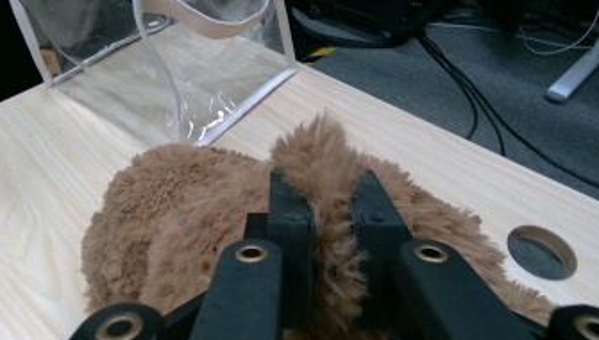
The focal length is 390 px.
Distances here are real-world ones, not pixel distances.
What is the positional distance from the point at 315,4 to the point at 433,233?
1929 mm

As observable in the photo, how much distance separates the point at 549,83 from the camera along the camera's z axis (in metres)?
1.55

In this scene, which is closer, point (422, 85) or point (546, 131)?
point (546, 131)

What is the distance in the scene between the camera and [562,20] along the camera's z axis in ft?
5.77

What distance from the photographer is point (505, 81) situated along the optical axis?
1.56 metres

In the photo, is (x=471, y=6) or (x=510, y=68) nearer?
(x=510, y=68)

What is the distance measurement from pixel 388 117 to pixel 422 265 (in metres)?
0.37

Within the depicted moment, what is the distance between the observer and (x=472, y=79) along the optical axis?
1.57 metres

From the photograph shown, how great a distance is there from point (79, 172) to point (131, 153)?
5.2 cm

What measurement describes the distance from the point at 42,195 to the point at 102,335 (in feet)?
1.19

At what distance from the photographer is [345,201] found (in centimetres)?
9.0

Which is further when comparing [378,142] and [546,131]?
[546,131]

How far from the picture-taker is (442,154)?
1.271 ft

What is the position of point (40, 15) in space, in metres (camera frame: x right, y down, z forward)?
(-0.277, -0.165, 0.401)

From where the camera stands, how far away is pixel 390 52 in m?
1.72

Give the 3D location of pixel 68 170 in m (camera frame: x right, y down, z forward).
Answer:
(-0.228, 0.001, 0.374)

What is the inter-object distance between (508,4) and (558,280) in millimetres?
1667

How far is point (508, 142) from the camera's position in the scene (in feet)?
4.38

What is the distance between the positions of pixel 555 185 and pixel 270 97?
0.30 meters

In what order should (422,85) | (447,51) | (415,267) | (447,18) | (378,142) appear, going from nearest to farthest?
(415,267) < (378,142) < (422,85) < (447,51) < (447,18)

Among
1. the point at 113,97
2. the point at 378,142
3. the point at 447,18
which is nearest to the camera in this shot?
the point at 378,142

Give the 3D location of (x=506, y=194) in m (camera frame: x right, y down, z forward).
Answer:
(0.185, 0.022, 0.353)

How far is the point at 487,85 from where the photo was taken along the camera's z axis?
154.8 centimetres
